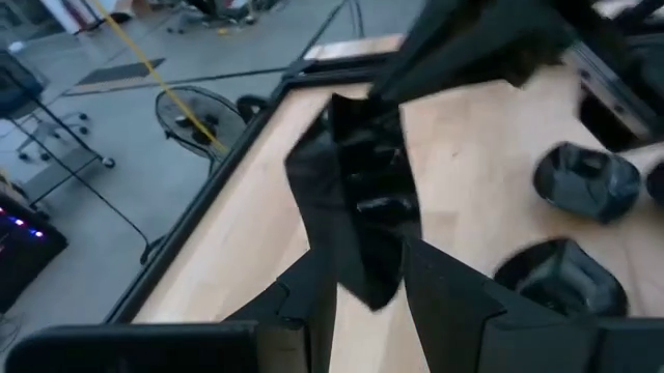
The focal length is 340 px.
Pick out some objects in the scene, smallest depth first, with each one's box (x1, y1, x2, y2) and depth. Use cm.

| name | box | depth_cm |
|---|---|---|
| metal rolling cart | [0, 52, 115, 207] | 239.2 |
| dark floor mat | [64, 58, 165, 95] | 427.7 |

